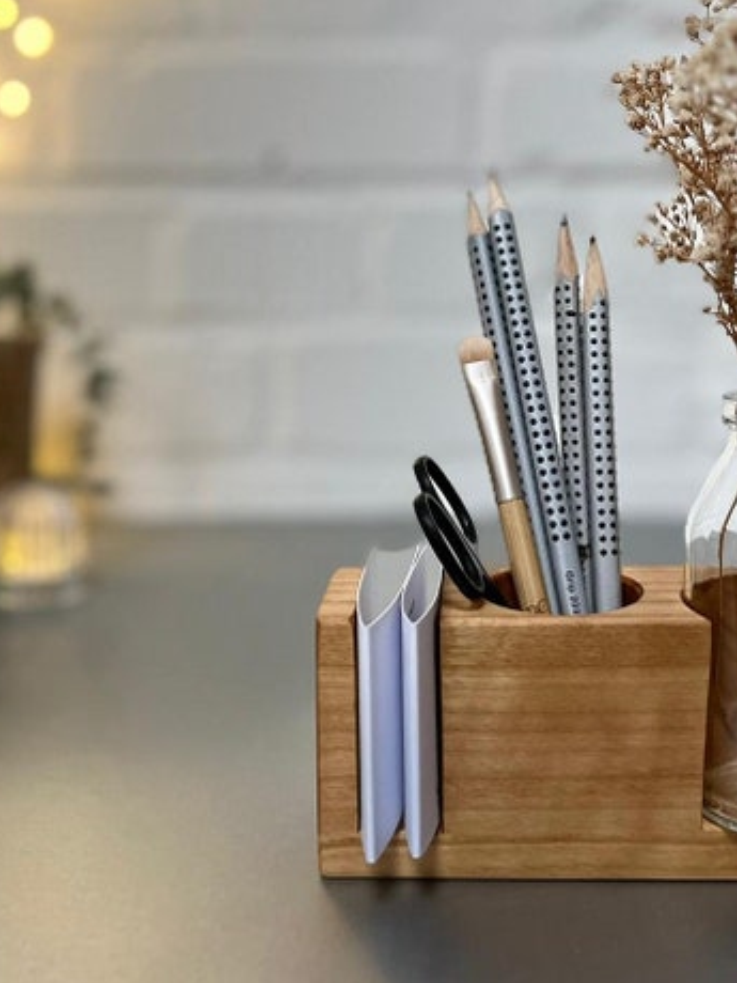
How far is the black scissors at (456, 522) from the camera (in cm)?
55.5
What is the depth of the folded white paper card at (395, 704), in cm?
52.3
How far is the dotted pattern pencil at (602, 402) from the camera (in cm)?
55.1
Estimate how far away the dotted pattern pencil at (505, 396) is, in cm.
55.3
